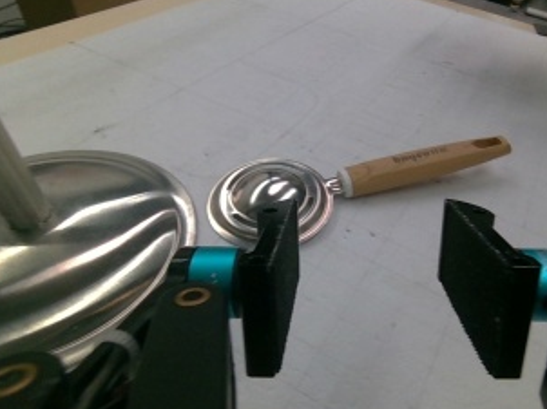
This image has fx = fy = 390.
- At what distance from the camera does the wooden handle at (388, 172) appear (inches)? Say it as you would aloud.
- Ten inches.
